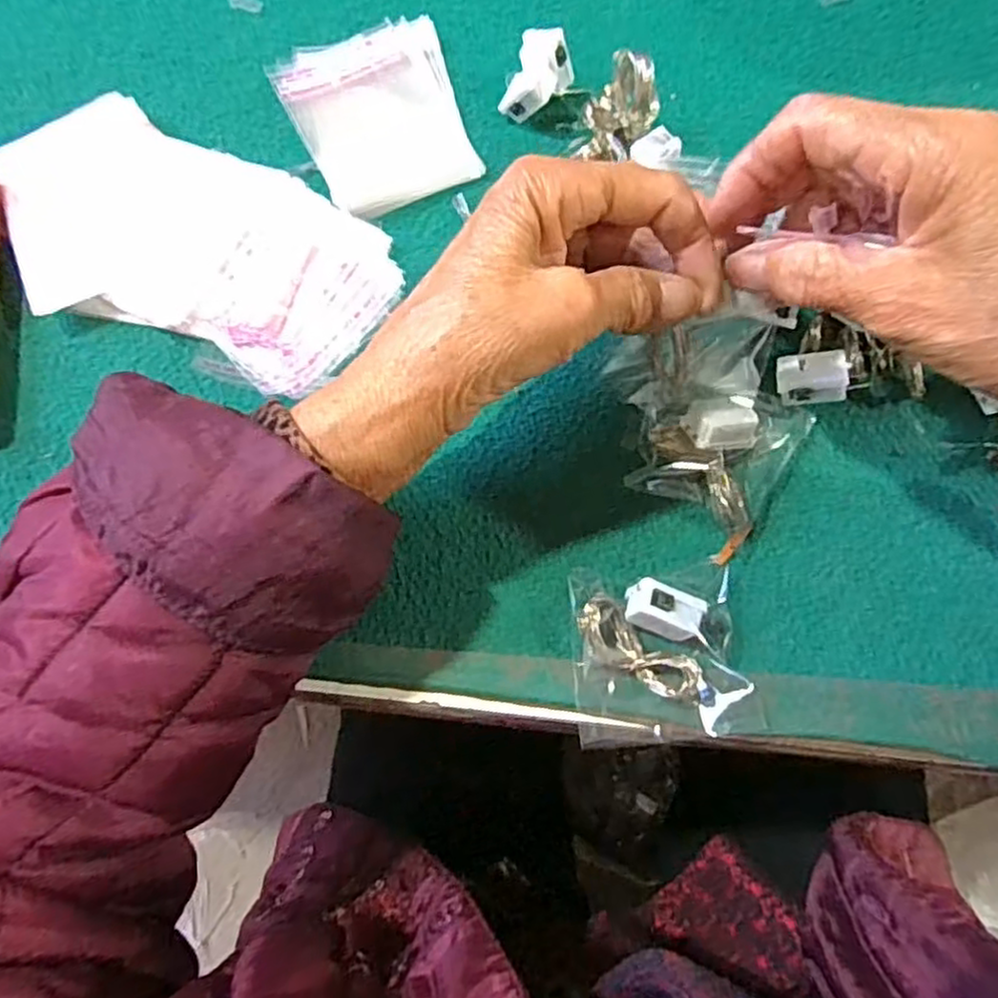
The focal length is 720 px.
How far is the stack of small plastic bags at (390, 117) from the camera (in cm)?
34.9
